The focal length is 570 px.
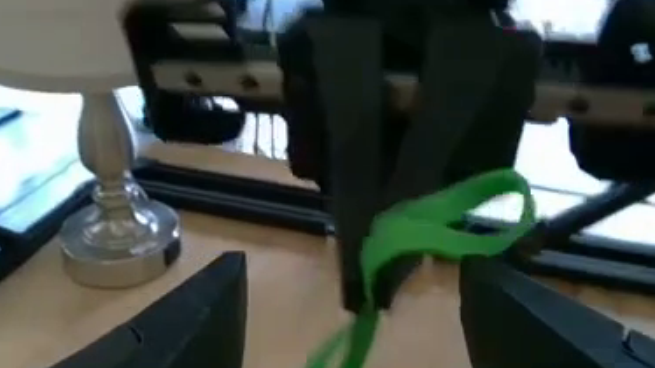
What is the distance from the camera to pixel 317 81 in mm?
161

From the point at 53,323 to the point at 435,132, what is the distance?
486 millimetres

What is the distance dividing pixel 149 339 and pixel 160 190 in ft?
2.210

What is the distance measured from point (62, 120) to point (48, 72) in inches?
124.44

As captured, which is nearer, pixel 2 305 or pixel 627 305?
pixel 2 305

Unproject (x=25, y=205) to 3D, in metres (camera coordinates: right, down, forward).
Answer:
(-1.315, 0.095, 2.365)

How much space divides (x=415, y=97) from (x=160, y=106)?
0.094 metres

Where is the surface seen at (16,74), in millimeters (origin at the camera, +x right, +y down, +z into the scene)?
(-225, -79, 392)

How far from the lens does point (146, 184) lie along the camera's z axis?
2.402 ft

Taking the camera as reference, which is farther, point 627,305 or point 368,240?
point 627,305

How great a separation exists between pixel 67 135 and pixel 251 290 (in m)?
2.836

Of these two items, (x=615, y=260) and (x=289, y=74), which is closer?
(x=289, y=74)

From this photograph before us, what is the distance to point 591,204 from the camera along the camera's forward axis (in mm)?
581

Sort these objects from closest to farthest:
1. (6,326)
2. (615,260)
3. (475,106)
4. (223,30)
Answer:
(475,106)
(223,30)
(6,326)
(615,260)

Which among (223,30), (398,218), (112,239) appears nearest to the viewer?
(398,218)

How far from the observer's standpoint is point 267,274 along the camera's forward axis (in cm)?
60.1

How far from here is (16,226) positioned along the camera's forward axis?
0.607m

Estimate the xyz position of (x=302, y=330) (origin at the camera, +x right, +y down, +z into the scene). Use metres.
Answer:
(-0.025, 0.136, 0.529)

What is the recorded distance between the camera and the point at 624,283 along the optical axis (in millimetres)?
607

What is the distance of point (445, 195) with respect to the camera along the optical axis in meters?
0.140

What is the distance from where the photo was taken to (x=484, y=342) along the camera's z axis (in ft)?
0.313

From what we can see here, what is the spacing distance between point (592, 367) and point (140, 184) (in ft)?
2.368

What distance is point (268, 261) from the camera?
620 mm
